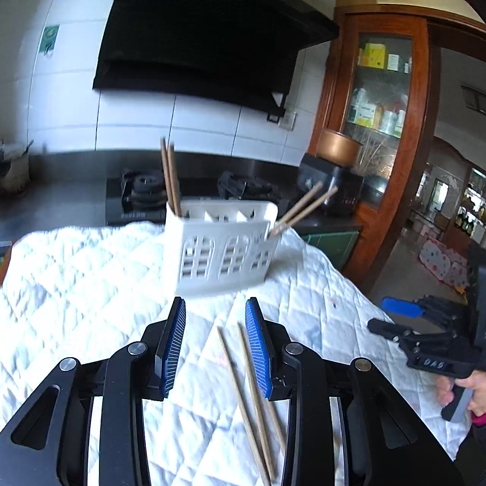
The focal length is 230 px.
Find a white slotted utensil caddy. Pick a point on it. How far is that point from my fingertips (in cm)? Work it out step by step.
Where the fingertips would meet: at (214, 306), depth ≈ 13.1 cm
White slotted utensil caddy: at (219, 248), depth ≈ 34.0 cm
Forward = object depth - fingertip depth = 34.0 - 13.1 = 20.9 cm
Right of the fingertips ≈ 0.7 cm
Down from the fingertips ≈ -3.0 cm
Distance = √(forward² + right² + down²) = √(20.9² + 0.7² + (-3.0)²) = 21.1 cm
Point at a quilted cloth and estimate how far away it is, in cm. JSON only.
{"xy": [78, 293], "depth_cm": 32.8}
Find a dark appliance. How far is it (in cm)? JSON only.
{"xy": [234, 52], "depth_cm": 74.6}
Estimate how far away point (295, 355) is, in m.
0.071
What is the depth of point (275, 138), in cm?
116.7
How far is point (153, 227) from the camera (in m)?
0.543
